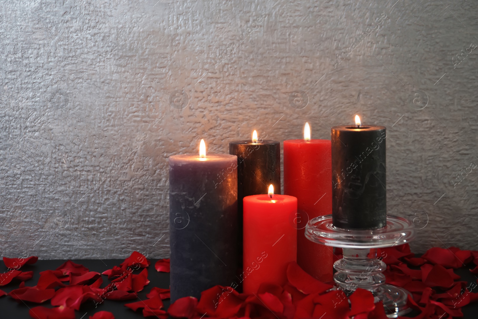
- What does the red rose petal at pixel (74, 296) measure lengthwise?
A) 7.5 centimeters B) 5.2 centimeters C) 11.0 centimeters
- B
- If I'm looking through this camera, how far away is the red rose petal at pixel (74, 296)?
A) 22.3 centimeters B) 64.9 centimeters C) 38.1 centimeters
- B
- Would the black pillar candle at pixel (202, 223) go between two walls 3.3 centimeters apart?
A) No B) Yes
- A
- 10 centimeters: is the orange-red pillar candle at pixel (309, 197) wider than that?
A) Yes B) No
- B
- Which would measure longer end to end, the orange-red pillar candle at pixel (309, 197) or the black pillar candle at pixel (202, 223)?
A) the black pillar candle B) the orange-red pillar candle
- B
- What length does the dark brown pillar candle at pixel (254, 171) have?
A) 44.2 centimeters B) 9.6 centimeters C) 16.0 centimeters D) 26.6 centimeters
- C
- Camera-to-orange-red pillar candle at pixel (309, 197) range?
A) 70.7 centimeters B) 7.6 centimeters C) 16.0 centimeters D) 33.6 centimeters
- A
